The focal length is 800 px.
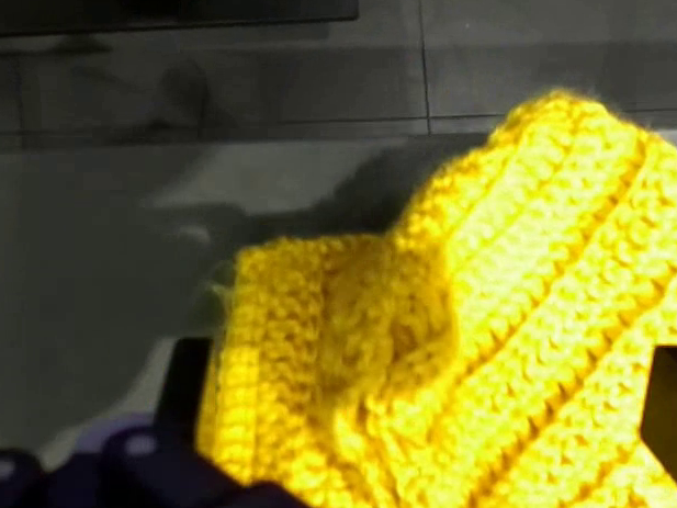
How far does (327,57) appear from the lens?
3.978 ft

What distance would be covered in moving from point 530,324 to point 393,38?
3.486 ft

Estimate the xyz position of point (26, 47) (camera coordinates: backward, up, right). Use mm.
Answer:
(-1098, 284, -430)

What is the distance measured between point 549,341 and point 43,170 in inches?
6.47

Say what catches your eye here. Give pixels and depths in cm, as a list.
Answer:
- cloth (560, 330): 24.1 cm

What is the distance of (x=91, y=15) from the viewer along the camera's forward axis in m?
1.053

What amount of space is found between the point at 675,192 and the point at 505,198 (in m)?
0.050

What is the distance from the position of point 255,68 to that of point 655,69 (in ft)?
2.160

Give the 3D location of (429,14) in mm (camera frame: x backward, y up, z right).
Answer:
(-1262, 366, 137)

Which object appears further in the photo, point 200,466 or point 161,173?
point 161,173

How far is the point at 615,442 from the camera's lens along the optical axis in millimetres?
238

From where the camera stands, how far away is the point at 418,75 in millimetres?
1251

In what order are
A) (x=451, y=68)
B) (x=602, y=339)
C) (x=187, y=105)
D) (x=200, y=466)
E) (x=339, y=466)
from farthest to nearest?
(x=451, y=68), (x=187, y=105), (x=602, y=339), (x=339, y=466), (x=200, y=466)

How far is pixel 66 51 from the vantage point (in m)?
1.112

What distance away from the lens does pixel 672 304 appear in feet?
0.784

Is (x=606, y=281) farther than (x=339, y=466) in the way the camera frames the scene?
Yes

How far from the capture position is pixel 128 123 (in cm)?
112.7

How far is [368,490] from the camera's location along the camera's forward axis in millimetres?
208
